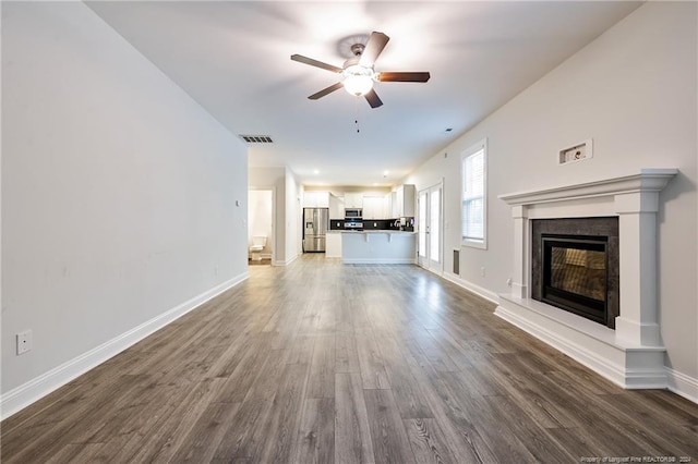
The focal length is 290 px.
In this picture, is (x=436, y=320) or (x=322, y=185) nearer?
(x=436, y=320)

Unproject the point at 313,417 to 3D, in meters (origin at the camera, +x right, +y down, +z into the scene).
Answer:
(-0.19, 1.02, 1.59)

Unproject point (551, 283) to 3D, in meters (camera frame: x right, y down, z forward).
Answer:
(2.14, 0.55, 3.06)

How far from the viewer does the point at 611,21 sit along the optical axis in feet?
7.41

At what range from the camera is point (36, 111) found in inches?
69.8

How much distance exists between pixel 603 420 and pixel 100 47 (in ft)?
13.8

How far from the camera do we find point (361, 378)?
2.00m

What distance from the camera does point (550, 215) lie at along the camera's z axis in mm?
2926

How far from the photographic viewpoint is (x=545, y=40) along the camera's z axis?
2.50m

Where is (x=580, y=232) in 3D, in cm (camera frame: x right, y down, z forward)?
(210, 0, 263)

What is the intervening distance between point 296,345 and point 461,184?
407 centimetres

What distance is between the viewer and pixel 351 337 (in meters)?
2.76

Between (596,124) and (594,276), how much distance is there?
1316 millimetres

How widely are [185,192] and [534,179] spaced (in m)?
4.09

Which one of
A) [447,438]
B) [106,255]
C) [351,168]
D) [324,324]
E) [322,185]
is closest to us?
[447,438]

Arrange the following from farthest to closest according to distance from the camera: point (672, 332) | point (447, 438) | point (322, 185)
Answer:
point (322, 185)
point (672, 332)
point (447, 438)

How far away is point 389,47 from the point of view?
103 inches

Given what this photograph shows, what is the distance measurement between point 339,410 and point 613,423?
1.48 meters

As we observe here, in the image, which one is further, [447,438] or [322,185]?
[322,185]

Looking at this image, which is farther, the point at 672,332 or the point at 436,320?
the point at 436,320

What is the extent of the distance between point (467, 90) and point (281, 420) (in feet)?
12.2

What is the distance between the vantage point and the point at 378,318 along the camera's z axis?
332 cm

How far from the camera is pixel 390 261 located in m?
8.26
